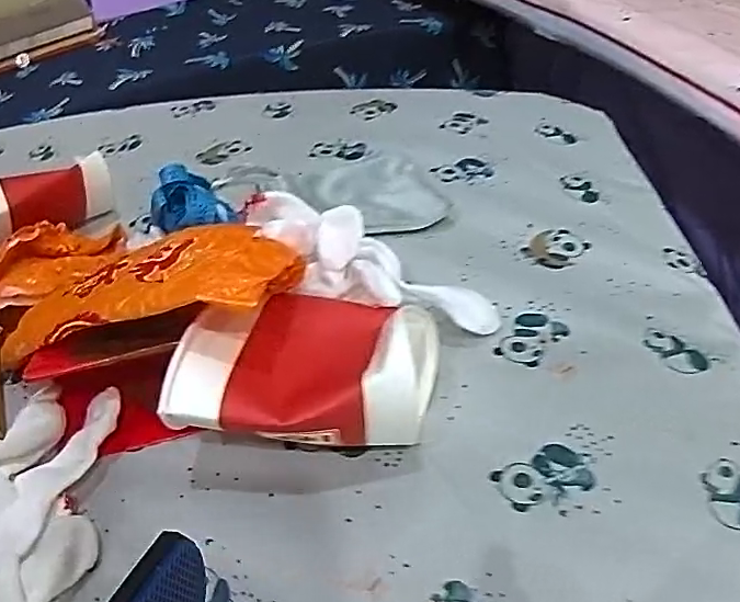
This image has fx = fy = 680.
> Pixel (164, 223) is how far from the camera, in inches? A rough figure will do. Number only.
13
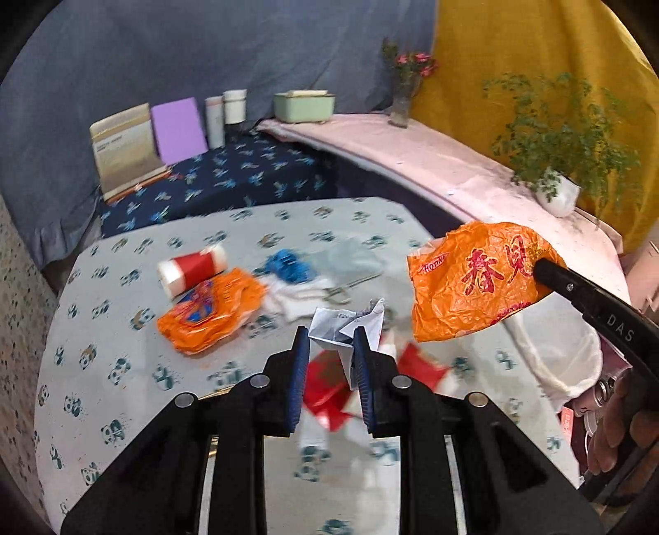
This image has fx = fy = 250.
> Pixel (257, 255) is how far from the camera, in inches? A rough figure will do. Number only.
14
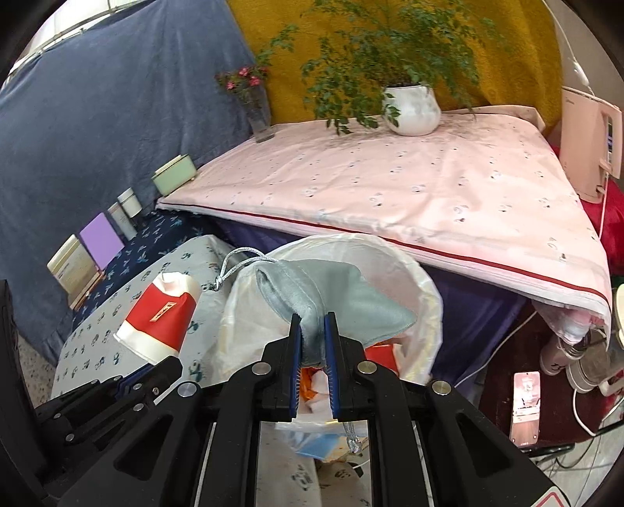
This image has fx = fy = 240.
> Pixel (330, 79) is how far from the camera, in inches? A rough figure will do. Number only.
19
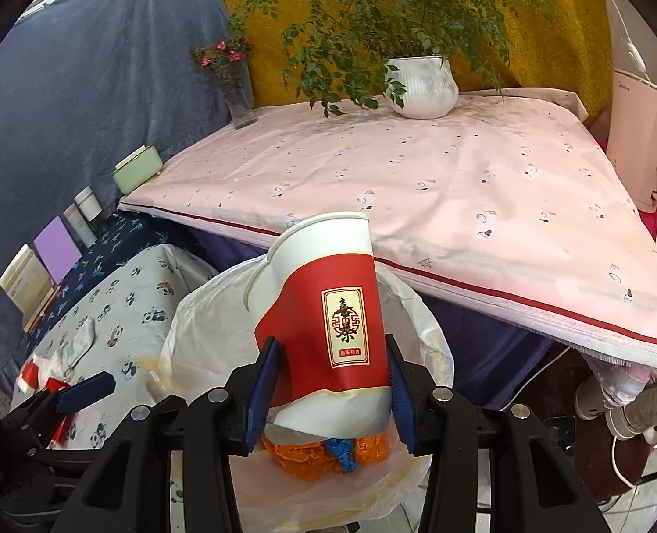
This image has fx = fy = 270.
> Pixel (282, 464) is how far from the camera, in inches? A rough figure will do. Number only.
10
